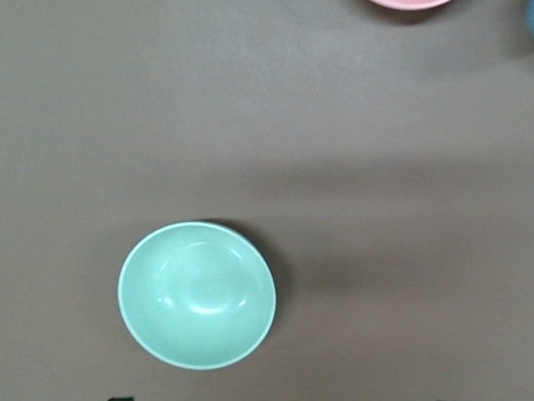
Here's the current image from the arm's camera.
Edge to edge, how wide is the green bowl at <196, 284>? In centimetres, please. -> The real-world width of the green bowl at <196, 284> is close to 13.6 cm.
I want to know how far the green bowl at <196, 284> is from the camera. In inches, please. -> The distance between the lens and the green bowl at <196, 284> is 18.9 in.
